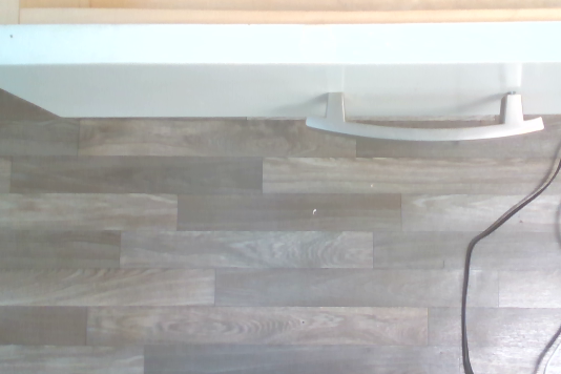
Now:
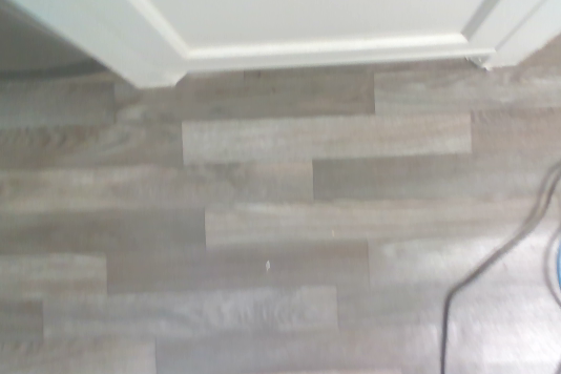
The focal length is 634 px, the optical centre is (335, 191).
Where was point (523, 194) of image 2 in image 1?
[539, 159]
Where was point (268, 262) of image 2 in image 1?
[315, 208]
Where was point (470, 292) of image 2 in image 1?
[489, 243]
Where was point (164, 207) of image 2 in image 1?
[228, 157]
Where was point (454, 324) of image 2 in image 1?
[474, 270]
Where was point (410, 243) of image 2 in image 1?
[438, 198]
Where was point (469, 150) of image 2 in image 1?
[492, 122]
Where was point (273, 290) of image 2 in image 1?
[318, 233]
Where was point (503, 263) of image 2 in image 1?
[520, 218]
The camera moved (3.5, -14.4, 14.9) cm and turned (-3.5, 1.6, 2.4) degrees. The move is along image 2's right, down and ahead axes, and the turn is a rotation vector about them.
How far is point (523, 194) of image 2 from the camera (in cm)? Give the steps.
Match in image 1: (539, 159)
Lens distortion: small
Corrected for the turn = (539, 159) rotated by (3.5, -1.6, -2.4) degrees = (518, 112)
Shift in y = 112 - 194 = -82 px
Pixels from centre = 112 - 191 = -79 px
Depth = (focal length * move down - pixels from centre * move ahead) / shift = (634 * (-14.4) - (-79) * 14.9) / (-82) = (-9129.6 - (-1177.1)) / (-82) = -7952.5 / (-82) = 97.0 cm
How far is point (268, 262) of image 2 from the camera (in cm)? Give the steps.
Match in image 1: (315, 208)
Lens distortion: small
Corrected for the turn = (315, 208) rotated by (3.5, -1.6, -2.4) degrees = (297, 170)
Shift in y = 170 - 262 = -92 px
Pixels from centre = 170 - 191 = -21 px
Depth = (focal length * move down - pixels from centre * move ahead) / shift = (634 * (-14.4) - (-21) * 14.9) / (-92) = (-9129.6 - (-312.9)) / (-92) = -8816.7 / (-92) = 95.8 cm
